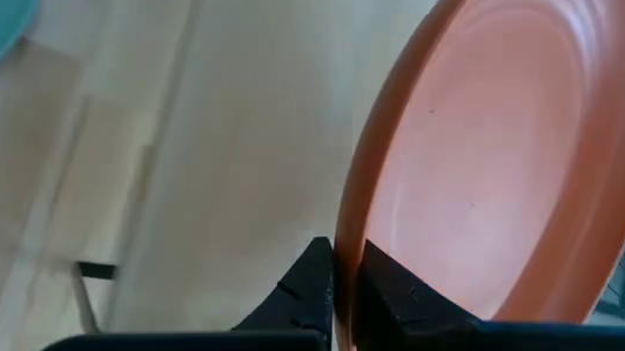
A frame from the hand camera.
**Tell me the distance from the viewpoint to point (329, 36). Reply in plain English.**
39.1cm, roughly.

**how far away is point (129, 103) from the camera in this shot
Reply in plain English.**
Maybe 28.5cm.

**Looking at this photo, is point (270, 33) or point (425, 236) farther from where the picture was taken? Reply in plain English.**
I'd go with point (270, 33).

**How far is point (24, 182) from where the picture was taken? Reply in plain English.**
24.8cm or so.

